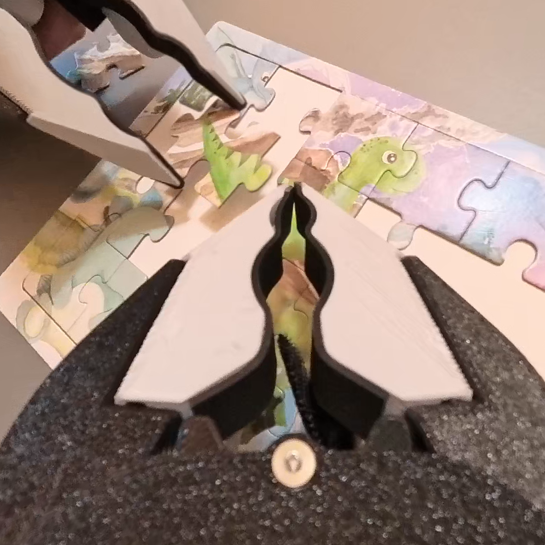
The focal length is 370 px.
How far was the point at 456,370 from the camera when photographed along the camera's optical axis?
0.225ft

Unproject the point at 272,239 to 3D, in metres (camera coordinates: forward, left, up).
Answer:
(0.102, 0.000, 0.010)

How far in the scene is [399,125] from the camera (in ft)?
0.58

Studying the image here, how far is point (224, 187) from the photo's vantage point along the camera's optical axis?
0.20 metres

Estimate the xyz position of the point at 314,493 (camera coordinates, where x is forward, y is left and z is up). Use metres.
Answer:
(0.053, -0.006, -0.028)

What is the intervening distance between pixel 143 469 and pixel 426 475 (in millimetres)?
39

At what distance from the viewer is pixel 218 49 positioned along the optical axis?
222 millimetres

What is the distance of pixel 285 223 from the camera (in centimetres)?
12.3

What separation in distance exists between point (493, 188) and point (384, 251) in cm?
9.9

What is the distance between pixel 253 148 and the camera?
199 millimetres

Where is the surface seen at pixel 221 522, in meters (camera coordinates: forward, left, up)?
(0.051, 0.006, -0.030)

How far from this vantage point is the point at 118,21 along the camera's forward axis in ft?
0.57

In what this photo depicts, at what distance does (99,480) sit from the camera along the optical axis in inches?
2.35

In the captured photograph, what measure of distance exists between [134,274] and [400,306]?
0.15 m

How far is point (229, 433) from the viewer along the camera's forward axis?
0.263ft
